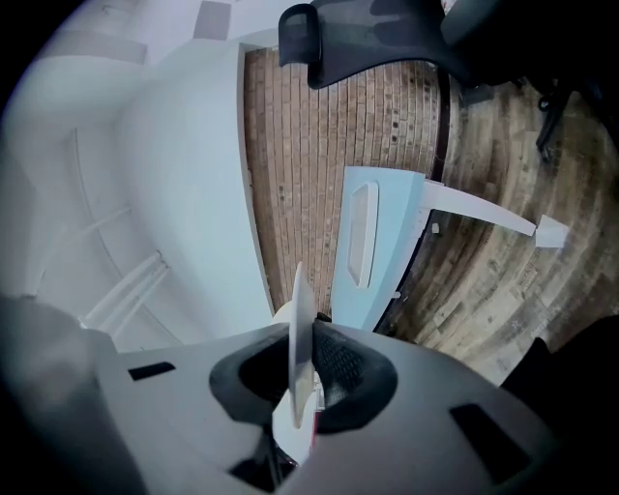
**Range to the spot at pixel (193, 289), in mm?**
1572 mm.

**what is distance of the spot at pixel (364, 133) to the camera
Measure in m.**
0.771 m.

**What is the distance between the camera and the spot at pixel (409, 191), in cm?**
21.5 cm.

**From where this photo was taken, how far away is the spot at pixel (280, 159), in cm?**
90.7 cm.

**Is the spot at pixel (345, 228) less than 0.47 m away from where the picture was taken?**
No.

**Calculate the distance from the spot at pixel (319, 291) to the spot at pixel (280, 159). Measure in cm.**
127.9 cm.

